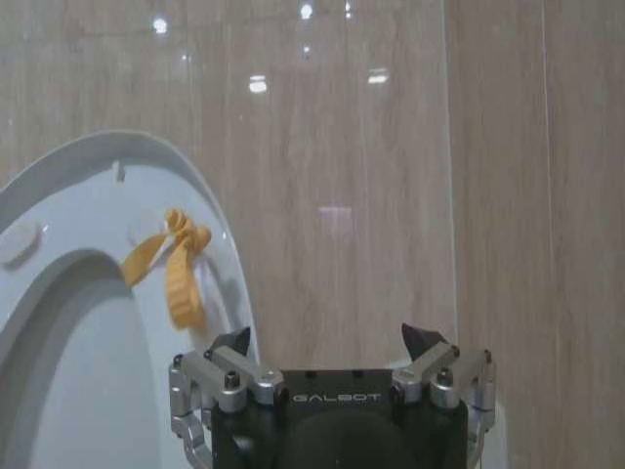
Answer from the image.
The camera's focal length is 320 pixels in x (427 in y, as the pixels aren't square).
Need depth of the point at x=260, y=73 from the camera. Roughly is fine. Approx. 28 inches
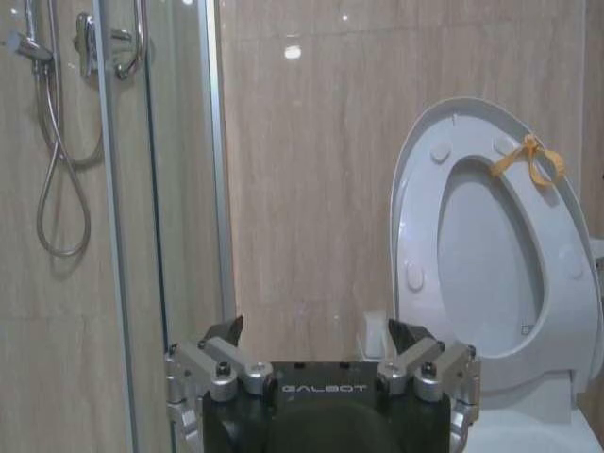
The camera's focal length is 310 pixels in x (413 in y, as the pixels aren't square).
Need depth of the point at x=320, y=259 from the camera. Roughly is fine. Approx. 36 inches
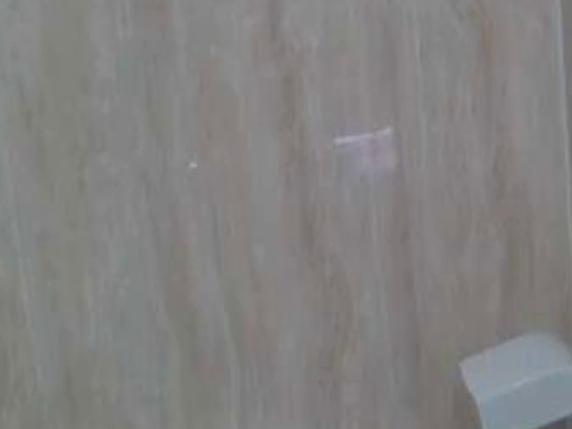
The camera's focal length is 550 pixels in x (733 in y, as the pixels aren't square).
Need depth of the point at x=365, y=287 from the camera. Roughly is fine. Approx. 24 inches
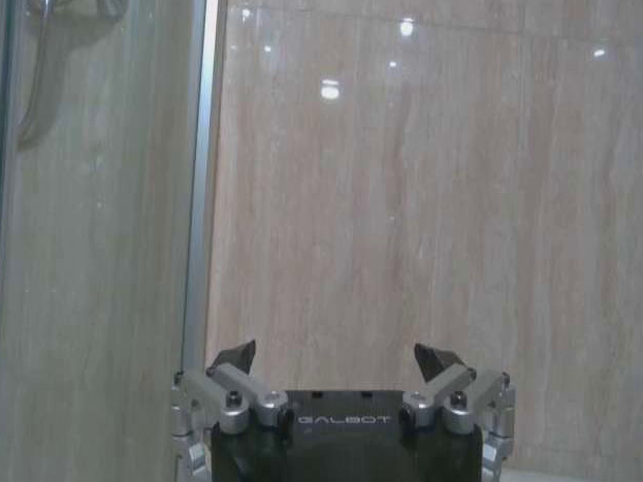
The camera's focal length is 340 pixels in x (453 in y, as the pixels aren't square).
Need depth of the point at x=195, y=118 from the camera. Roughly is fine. Approx. 25 inches
